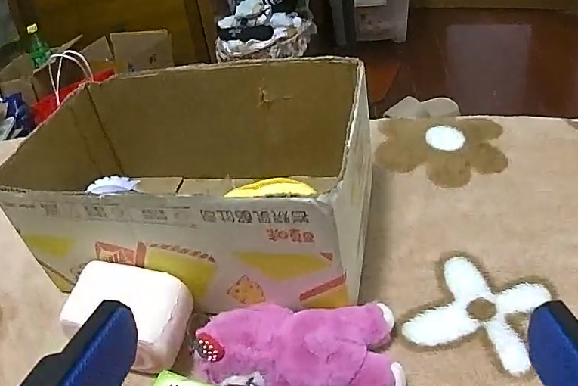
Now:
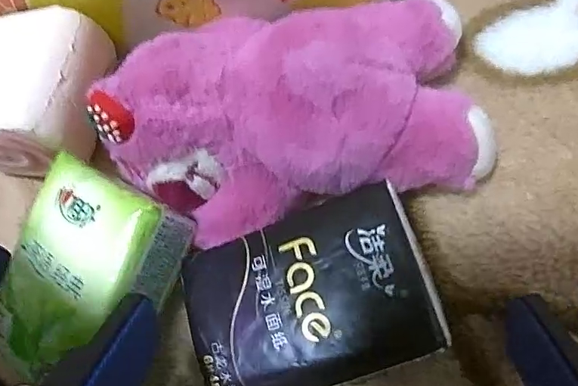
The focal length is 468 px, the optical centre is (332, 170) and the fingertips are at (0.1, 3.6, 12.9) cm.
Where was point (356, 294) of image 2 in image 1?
out of view
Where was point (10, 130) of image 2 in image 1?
[137, 339]
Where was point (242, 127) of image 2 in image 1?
[280, 363]
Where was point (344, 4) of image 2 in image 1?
[333, 306]
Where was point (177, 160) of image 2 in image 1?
[244, 375]
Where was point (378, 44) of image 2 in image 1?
[350, 330]
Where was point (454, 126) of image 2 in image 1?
[384, 371]
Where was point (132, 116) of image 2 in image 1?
[224, 350]
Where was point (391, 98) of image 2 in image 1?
[354, 357]
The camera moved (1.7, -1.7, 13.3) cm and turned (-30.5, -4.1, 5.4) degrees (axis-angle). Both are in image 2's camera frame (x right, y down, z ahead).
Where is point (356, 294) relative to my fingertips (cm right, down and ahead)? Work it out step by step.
Same point in image 1: out of view, so can't triangulate
Depth ≈ 10.9 cm
Right of the camera = (x - centre x) × depth / focal length = (356 - 332) × 10.9 / 468 = 0.6 cm
Down from the camera = (y - centre y) × depth / focal length = (294 - 170) × 10.9 / 468 = 2.9 cm
From the fingertips = (right, down, depth) - fingertips = (0.6, 2.9, 10.9) - (0.1, 3.6, 12.9) = (0.5, -0.7, -2.0) cm
Would the fingertips close on that exact spot? maybe
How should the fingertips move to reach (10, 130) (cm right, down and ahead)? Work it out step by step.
Same point in image 1: (137, 339)
Lens distortion: too large to triangulate
Depth ≈ 12.7 cm
Right of the camera ≈ -10.6 cm
Down from the camera ≈ -1.3 cm
From the fingertips = (right, down, depth) - fingertips = (-10.6, -1.3, 12.7) - (0.1, 3.6, 12.9) = (-10.7, -4.9, -0.2) cm
Would the fingertips close on that exact spot? no
